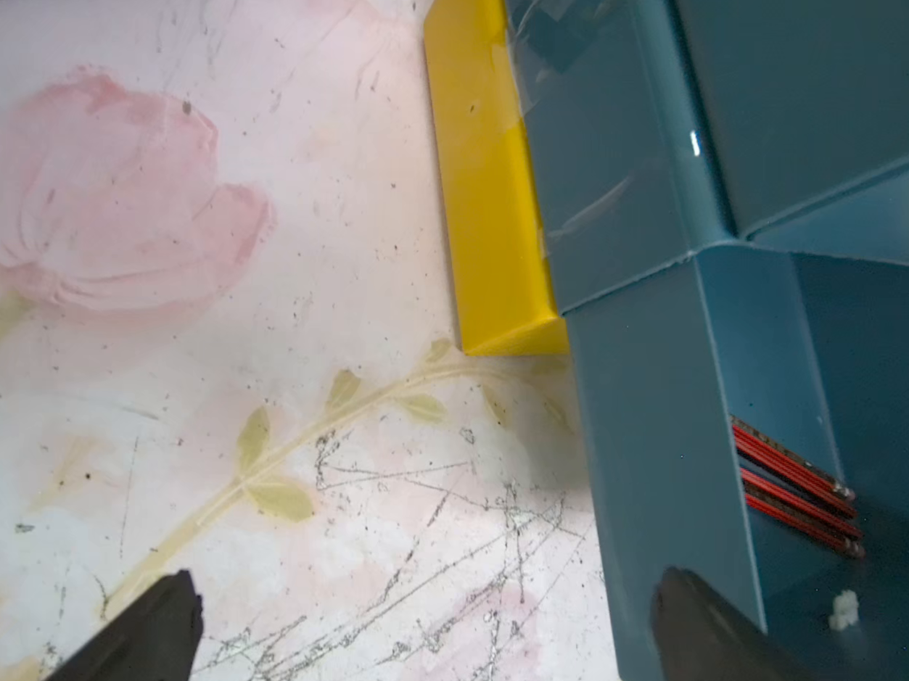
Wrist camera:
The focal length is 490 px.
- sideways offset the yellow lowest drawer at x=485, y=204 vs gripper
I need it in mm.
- Just about 28mm to the right.
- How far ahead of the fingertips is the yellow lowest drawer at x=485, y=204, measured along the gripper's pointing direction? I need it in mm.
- About 172mm along the axis.
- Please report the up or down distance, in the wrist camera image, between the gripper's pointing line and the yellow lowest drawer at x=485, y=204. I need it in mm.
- You need 30mm up.
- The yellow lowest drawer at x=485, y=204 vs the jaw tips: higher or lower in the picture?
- In the picture, the yellow lowest drawer at x=485, y=204 appears higher than the jaw tips.
